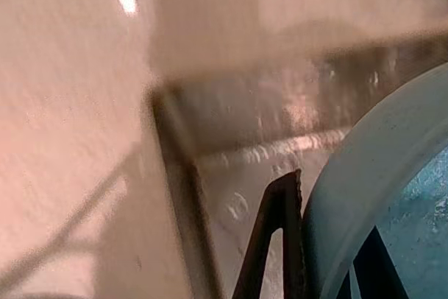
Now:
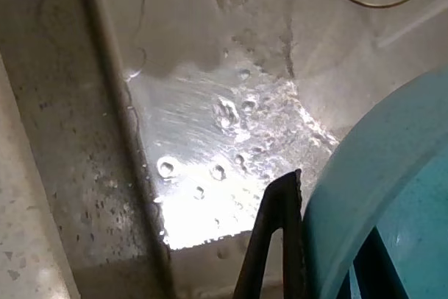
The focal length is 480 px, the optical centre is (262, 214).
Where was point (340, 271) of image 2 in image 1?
on the gripper
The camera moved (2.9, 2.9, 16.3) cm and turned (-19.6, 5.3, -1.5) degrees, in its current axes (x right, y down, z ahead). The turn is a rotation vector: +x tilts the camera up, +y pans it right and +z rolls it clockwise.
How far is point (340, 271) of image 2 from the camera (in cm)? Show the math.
Match in image 1: it moves with the camera, so can't triangulate
Depth: about 8.5 cm
